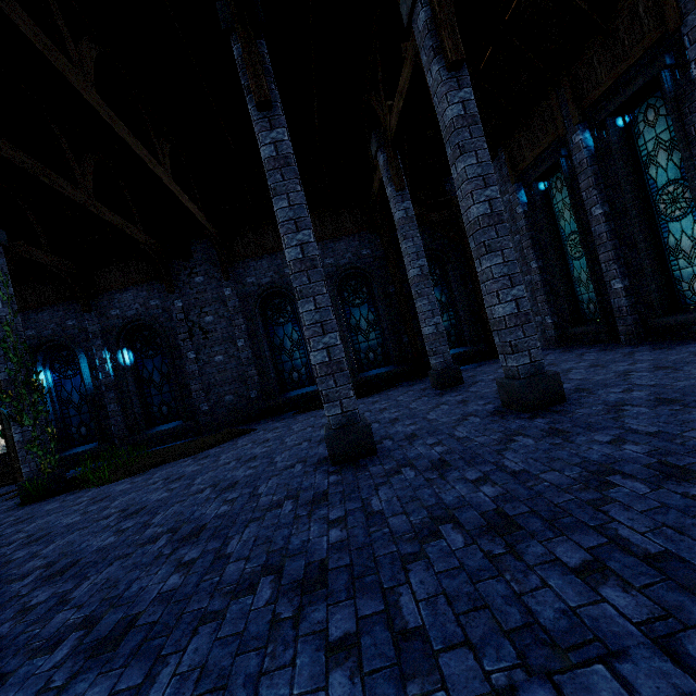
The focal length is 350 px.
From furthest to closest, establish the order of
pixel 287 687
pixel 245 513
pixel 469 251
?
1. pixel 469 251
2. pixel 245 513
3. pixel 287 687

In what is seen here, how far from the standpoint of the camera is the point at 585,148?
879 cm

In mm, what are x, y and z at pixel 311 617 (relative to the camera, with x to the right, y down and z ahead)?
(-234, 1730, 2236)

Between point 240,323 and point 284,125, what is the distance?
27.5 feet

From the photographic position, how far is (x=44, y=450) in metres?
8.86

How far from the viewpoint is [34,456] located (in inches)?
343

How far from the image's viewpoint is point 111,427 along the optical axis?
492 inches

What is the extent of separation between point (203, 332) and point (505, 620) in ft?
41.6

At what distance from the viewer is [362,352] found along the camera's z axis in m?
13.5

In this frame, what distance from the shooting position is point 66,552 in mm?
4461

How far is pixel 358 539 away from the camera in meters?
3.01

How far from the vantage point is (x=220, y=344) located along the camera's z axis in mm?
12805

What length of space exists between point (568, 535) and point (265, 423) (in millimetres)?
10160

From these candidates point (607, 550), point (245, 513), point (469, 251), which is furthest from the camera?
point (469, 251)

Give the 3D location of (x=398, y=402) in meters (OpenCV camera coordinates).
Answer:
(1.32, 1.43, 9.08)

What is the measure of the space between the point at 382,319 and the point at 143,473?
8.83 m

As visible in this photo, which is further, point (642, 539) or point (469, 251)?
point (469, 251)

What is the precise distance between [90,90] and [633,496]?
905cm

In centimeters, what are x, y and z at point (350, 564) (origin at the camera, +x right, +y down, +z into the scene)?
(2, 167, 268)

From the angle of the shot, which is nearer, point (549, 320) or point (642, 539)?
point (642, 539)

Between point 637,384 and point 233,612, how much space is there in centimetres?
620

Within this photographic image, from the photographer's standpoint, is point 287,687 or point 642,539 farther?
point 642,539

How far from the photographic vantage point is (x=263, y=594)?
8.52ft
